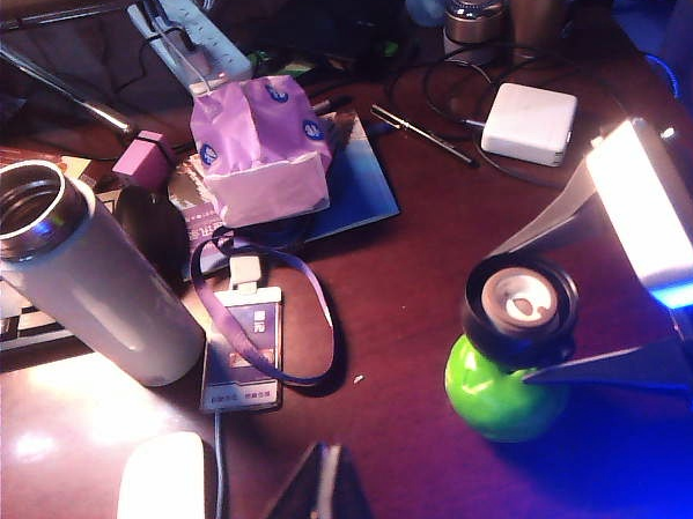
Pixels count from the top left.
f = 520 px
Query: How far am I from the cap @ (521,304), measured at the fingertips? Use a full sentence.
Result: The gap between the jaw tips and the cap @ (521,304) is about 22.2 centimeters.
Query: which way to nudge the arm for the purple lanyard @ (244,347), left or right
Use a full sentence.
Result: Relative to the gripper, the purple lanyard @ (244,347) is on the left.
Query: am i left of the apple @ (503,398)
Result: yes
Query: If the end effector travels 20 centimeters straight along where it's pointed, does it stop short of the pink packet @ (260,150)?
Result: yes
Query: do i go right to grab the pink packet @ (260,150)?
Result: no
